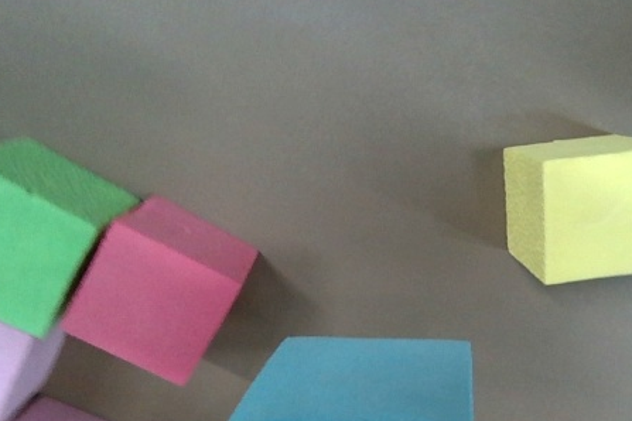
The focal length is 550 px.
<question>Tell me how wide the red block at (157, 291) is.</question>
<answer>6.0 cm</answer>
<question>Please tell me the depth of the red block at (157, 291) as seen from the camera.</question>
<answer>23.8 cm</answer>
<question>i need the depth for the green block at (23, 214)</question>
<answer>22.0 cm</answer>
